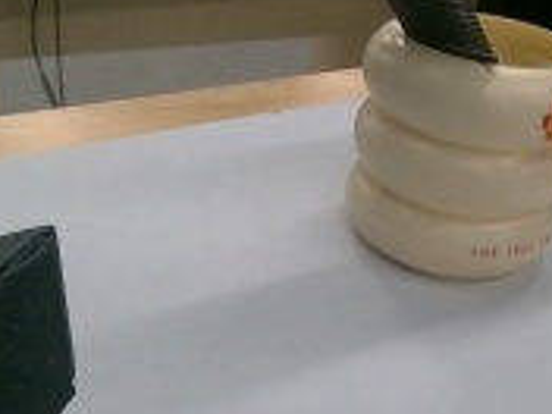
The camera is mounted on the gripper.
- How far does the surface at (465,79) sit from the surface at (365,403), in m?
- about 0.128 m
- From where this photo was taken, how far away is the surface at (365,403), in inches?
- about 9.5 in
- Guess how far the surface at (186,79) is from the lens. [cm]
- about 211.1 cm
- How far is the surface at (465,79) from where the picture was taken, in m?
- about 0.260 m
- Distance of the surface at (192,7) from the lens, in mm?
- about 1621 mm
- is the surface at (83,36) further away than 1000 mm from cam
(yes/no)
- yes
